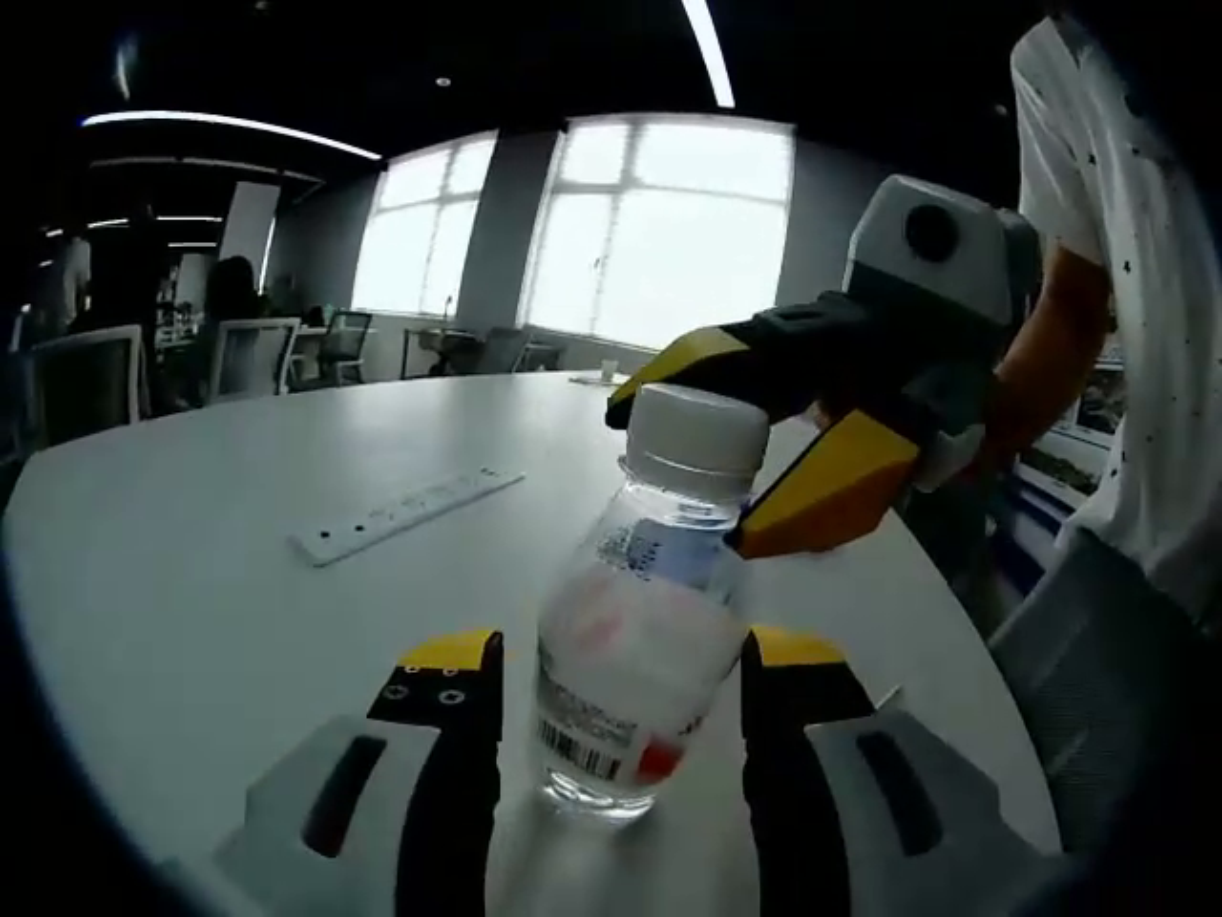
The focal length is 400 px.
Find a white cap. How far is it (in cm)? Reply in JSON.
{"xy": [697, 444], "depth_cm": 8.0}
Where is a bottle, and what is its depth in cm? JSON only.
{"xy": [642, 631], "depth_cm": 8.3}
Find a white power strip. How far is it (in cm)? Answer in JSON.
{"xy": [337, 539], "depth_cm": 26.4}
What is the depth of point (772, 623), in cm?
28.6
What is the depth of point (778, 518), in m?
0.079
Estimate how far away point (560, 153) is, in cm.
248.0
